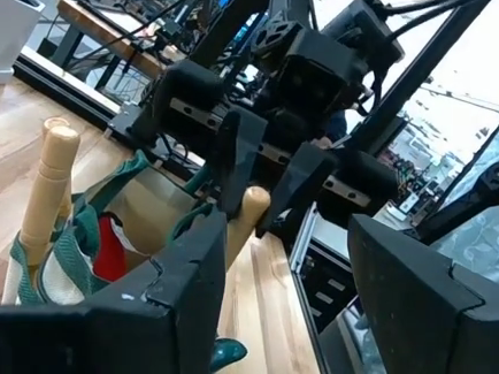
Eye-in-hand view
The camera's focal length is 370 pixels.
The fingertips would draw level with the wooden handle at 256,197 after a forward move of eleven centimetres.
